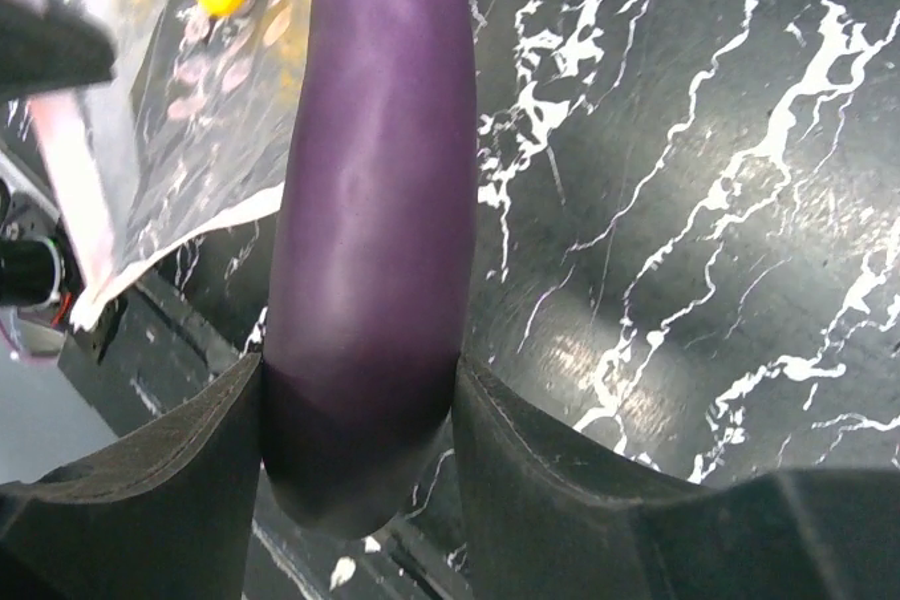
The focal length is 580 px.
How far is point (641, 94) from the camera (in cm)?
27.1
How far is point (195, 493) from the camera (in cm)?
7.8
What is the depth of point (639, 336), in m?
0.277
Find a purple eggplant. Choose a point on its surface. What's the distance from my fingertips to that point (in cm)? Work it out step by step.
Where the fingertips would meet: pixel (359, 361), depth ≈ 14.9 cm
Purple eggplant: pixel (376, 228), depth ≈ 12.1 cm
Ahead = object depth − fingertip depth = 12.1 − 14.9 = -2.8 cm
Right of the fingertips ≈ 0.4 cm
Down from the fingertips ≈ -3.1 cm
Straight-line distance = √(ahead² + right² + down²) = √((-2.8)² + 0.4² + (-3.1)²) = 4.2 cm
